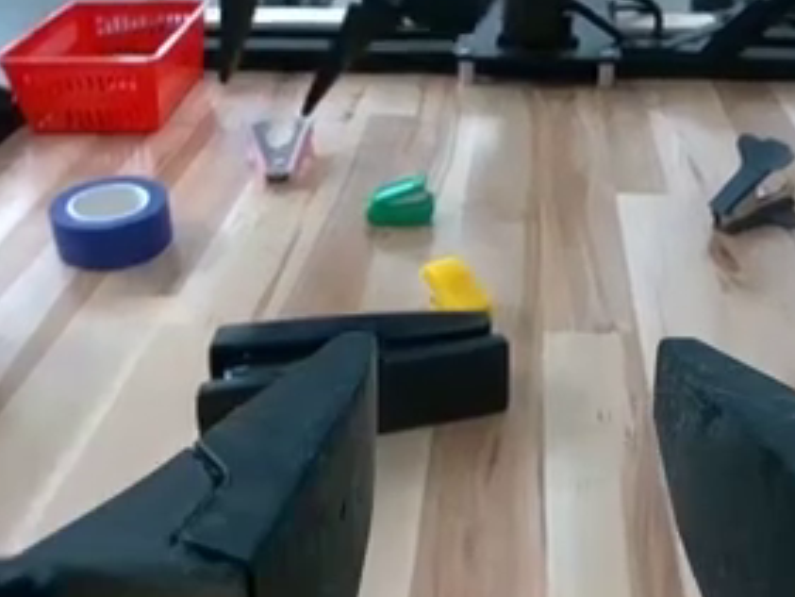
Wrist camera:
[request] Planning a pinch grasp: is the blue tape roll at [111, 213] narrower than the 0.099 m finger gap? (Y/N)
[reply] Y.
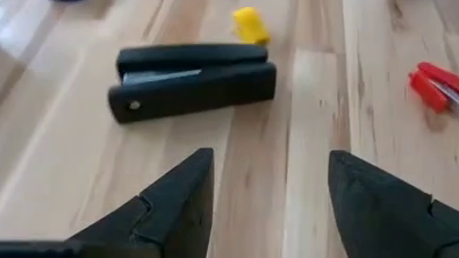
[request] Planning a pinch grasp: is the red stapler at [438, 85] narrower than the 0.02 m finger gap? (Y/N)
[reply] N.
